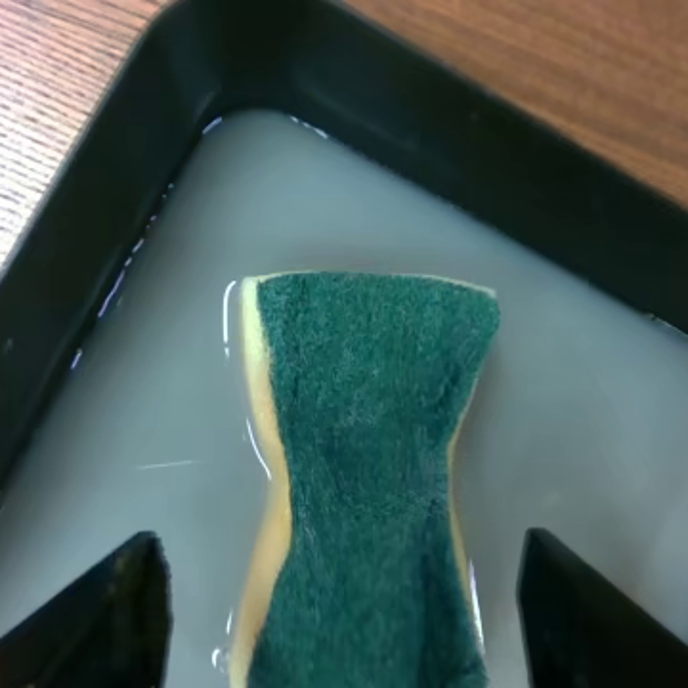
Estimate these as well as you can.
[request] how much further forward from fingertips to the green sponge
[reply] The along-axis distance from the fingertips to the green sponge works out to 0.042 m.
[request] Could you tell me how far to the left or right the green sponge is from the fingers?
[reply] The TCP must translate sideways to align with the green sponge, by 0.005 m to the right.
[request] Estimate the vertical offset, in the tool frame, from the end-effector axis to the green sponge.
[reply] In the wrist camera image, the vertical offset of the green sponge from the gripper's pointing line is 0.018 m up.
